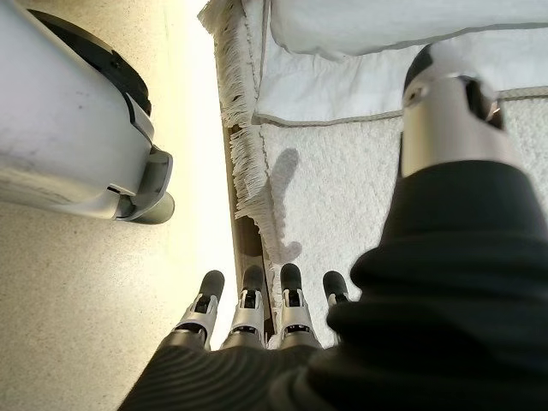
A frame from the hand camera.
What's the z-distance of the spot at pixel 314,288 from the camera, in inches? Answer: Its depth is about 9.0 inches.
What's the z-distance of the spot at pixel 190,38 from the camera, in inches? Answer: Its depth is about 18.3 inches.
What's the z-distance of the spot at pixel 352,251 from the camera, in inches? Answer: Its depth is about 8.9 inches.
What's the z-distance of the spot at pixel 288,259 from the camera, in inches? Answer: Its depth is about 9.2 inches.
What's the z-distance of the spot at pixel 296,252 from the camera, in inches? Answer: Its depth is about 9.1 inches.
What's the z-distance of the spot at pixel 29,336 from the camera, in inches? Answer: Its depth is about 14.0 inches.
